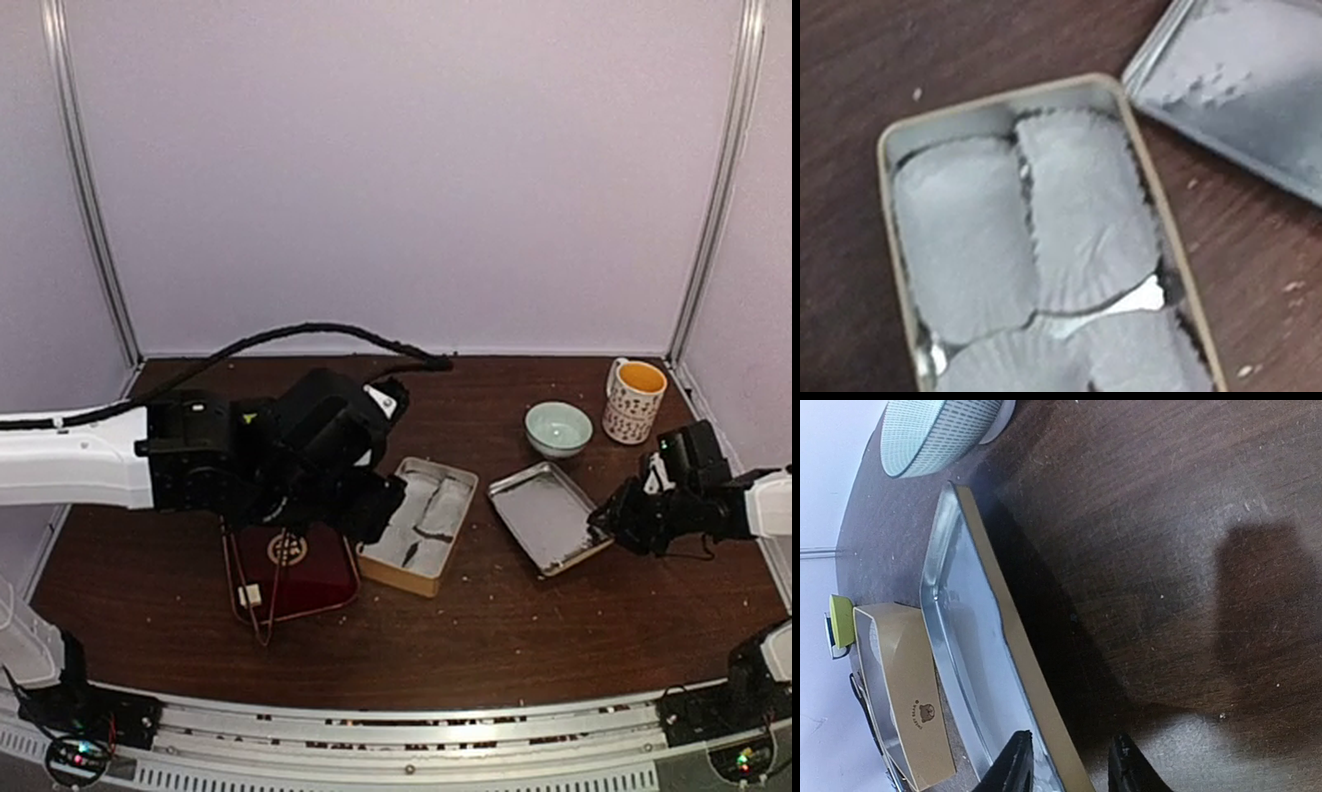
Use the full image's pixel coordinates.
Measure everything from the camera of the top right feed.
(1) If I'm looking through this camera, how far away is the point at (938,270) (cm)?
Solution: Looks like 31.4 centimeters.
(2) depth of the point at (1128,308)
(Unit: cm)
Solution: Roughly 30.1 centimeters from the viewpoint.
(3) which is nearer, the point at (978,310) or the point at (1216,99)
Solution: That's the point at (978,310).
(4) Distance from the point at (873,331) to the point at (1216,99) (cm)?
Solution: I get 21.9 centimeters.
